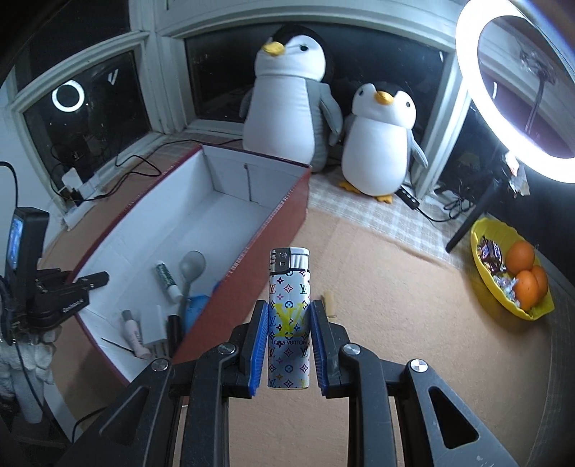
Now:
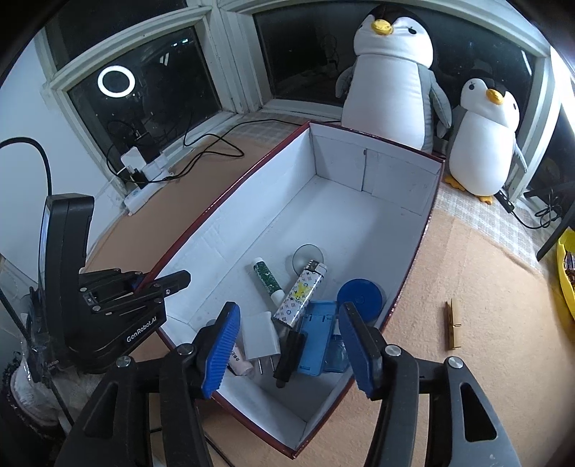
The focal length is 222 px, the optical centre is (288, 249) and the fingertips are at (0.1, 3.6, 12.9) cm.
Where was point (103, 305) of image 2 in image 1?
[49, 289]
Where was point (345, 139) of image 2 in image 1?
[230, 156]
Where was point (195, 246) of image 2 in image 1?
[105, 253]
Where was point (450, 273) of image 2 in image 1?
[329, 269]
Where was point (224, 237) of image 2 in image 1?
[129, 246]
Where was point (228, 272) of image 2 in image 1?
[136, 274]
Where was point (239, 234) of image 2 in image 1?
[142, 243]
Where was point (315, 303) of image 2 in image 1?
[193, 298]
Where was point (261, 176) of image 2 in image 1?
[158, 193]
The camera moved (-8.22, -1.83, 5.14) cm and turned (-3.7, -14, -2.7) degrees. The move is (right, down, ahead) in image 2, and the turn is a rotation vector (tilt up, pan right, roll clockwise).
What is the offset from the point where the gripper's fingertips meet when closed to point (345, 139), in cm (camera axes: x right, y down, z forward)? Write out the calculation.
In image 1: (230, 156)
Lens distortion: too large to triangulate
Depth: about 26.2 cm
Right of the camera: about 7.6 cm
Down from the camera: about -14.6 cm
Offset = (right, down, depth) - fingertips = (7.6, -14.6, 26.2) - (0.1, 3.6, 12.9) = (7.5, -18.2, 13.3) cm
If I closed now, would that point be between the fingertips? no
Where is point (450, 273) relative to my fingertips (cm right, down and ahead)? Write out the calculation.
In image 1: (329, 269)
Lens distortion: too large to triangulate
Depth: about 22.8 cm
Right of the camera: about 20.8 cm
Down from the camera: about 3.1 cm
Offset = (right, down, depth) - fingertips = (20.8, 3.1, 22.8) - (0.1, 3.6, 12.9) = (20.7, -0.5, 9.9) cm
If I closed now, would that point be between the fingertips? no
